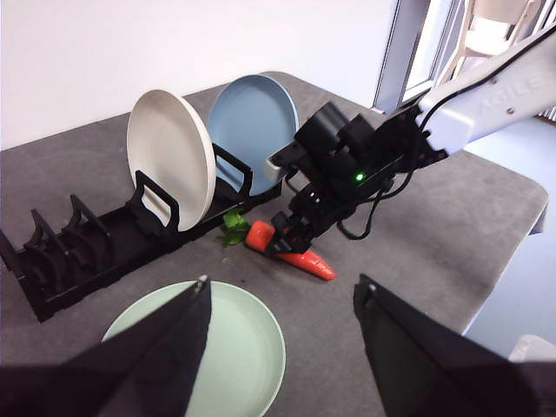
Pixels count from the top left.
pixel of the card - Not in this picture.
carrot (x, y) - 317,268
green plate pixel - 235,348
